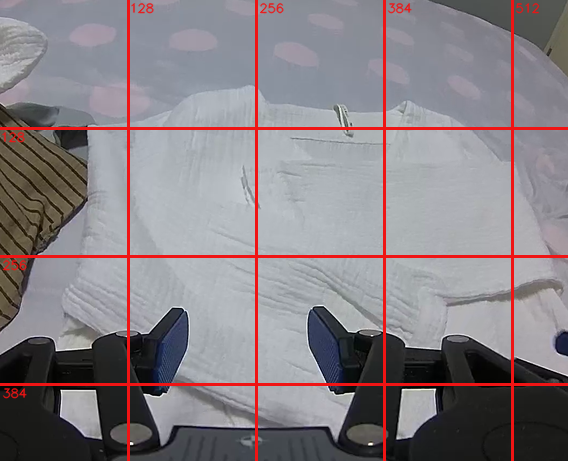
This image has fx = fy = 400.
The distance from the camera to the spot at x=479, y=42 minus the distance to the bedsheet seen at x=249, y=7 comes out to 20.8 cm.
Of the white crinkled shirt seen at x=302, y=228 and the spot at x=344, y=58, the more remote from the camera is the spot at x=344, y=58.
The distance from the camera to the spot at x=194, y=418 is 22.4 cm.
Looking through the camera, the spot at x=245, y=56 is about 50.0 cm away.
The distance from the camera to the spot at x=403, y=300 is 31.5 cm.
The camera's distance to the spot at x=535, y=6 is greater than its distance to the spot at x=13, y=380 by 160.6 cm.
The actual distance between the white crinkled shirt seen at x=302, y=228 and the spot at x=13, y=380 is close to 27.6 cm.
